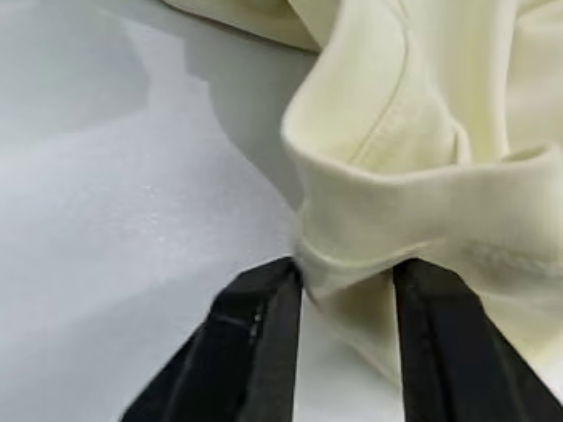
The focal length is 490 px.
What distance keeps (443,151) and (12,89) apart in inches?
4.67

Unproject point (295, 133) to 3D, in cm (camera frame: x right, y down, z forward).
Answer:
(0.3, -1.3, 8.3)

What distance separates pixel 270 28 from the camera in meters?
0.16

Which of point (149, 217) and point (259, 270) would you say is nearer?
point (259, 270)

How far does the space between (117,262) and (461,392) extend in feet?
0.32

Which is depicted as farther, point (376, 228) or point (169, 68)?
point (169, 68)

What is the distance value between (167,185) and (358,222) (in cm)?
7.8

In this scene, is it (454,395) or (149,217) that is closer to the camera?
(454,395)

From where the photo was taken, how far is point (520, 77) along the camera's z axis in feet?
0.47

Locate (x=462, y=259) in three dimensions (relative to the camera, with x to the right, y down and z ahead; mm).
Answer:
(32, 9, 83)

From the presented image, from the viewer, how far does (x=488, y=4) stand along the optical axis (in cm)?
14.5

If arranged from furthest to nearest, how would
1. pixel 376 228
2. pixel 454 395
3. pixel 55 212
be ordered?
pixel 55 212 → pixel 376 228 → pixel 454 395

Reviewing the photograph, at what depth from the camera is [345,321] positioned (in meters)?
0.10

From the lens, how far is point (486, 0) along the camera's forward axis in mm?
146

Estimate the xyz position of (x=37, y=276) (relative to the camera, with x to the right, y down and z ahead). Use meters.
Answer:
(-0.058, 0.016, 0.128)

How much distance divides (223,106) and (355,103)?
7.4 cm

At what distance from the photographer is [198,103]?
15.4 cm

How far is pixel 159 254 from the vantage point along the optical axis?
0.13 meters

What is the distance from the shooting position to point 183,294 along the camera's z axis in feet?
0.42

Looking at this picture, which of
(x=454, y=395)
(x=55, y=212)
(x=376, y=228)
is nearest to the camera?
(x=454, y=395)

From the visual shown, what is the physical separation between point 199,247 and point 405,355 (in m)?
0.07

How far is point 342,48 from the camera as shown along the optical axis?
86 mm

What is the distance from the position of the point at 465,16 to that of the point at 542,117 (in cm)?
3.9
